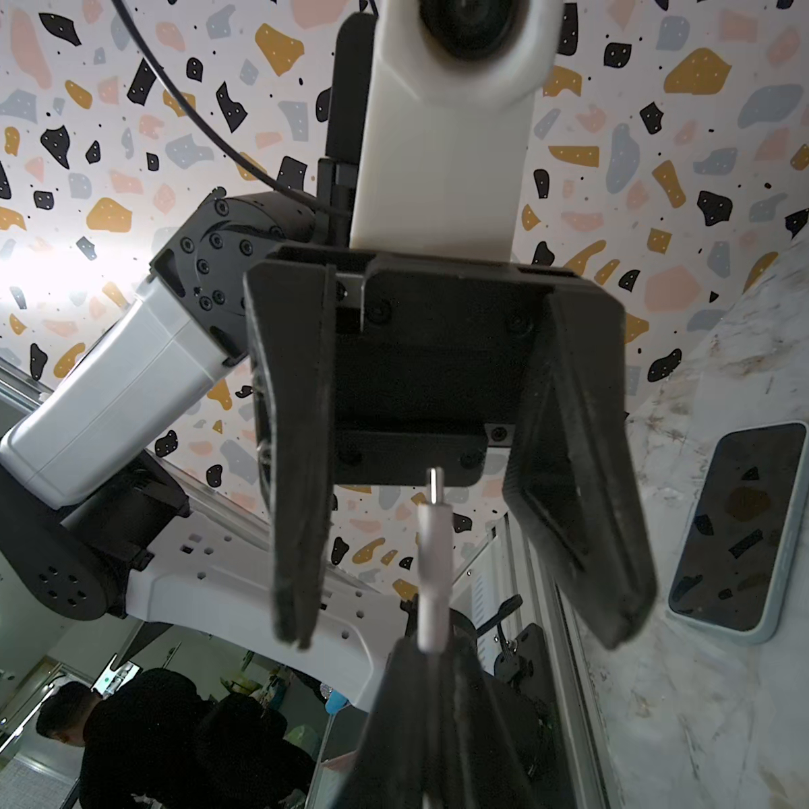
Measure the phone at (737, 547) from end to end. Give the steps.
Real size ≈ 14.9 cm
Edge pixels: (716, 633), (768, 425)
Size in the image = √((768 - 716)² + (633 - 425)²) = 214 px
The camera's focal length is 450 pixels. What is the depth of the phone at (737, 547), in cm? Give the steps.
Depth = focal length × real size / size in the image = 450 × 14.9 / 214 = 31.3 cm
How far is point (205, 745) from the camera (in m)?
1.911
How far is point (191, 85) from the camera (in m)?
0.527
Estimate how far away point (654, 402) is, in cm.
50.2
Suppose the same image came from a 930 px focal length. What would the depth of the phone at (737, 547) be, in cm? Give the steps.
Depth = focal length × real size / size in the image = 930 × 14.9 / 214 = 64.8 cm
